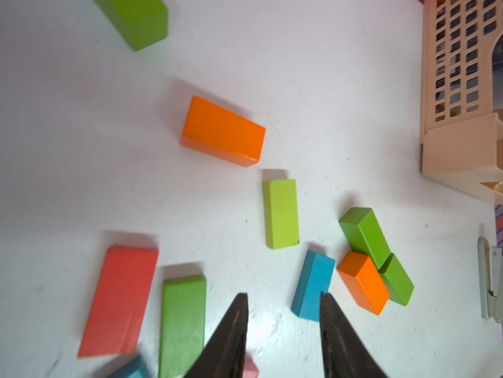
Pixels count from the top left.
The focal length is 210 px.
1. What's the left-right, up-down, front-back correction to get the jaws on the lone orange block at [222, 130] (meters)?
left: 0.045, then up: 0.051, then forward: 0.097
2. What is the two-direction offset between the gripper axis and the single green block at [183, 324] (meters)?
left: 0.073, then down: 0.067
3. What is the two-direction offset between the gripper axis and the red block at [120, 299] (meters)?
left: 0.105, then down: 0.035
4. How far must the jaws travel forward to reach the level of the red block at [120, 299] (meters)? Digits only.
0.029
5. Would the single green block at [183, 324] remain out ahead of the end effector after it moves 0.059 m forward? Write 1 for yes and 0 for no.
0
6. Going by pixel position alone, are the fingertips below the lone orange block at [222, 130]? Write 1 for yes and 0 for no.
1
